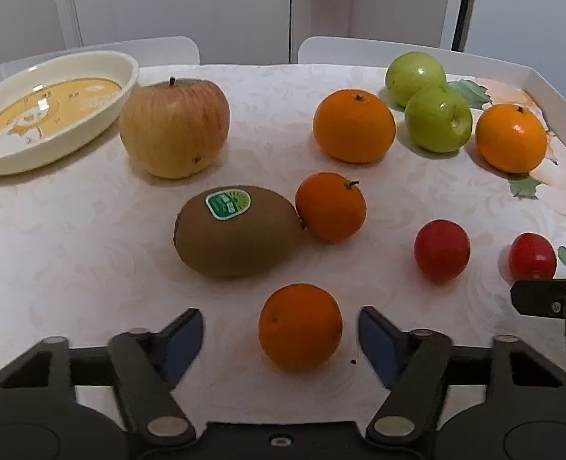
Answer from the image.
Prompt: Distance from camera to the small mandarin located at <300, 328>: does it exceed 20 centimeters?
Response: no

Prompt: Camera distance of the table located at <30, 243>? (in cm)
Response: 21.0

Prompt: Give me the range from the camera to the large yellow-red apple located at <175, 128>. (in cm)
Response: 21.3

